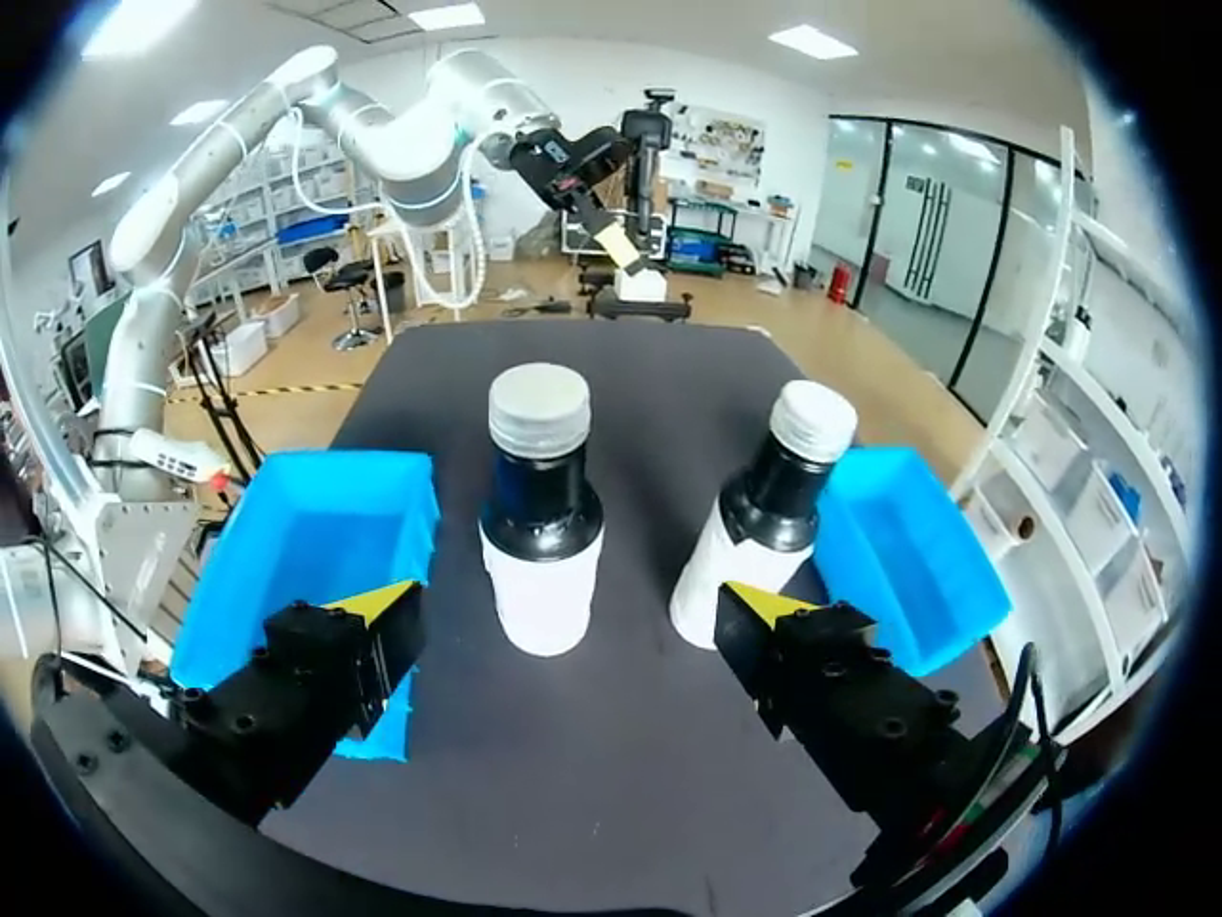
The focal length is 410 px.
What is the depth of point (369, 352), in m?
2.149
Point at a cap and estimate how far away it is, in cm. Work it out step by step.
Position in the image: (537, 400)
Opposite edges: (489, 411), (589, 411)
Size in pixels = 589 - 489 = 100 px
True size ~ 3.6 cm
Depth = focal length * true size / size in pixels = 410 * 3.6 / 100 = 14.8 cm
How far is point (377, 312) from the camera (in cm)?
255.4
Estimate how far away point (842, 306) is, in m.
3.530
